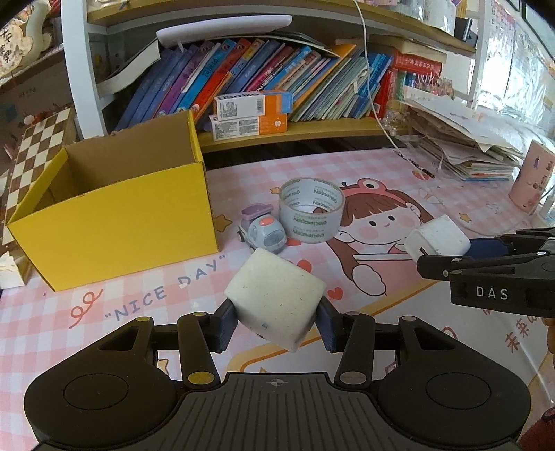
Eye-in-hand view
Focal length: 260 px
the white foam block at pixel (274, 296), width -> My estimate is 5.1 cm.
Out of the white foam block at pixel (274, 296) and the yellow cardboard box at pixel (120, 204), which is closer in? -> The closer one is the white foam block.
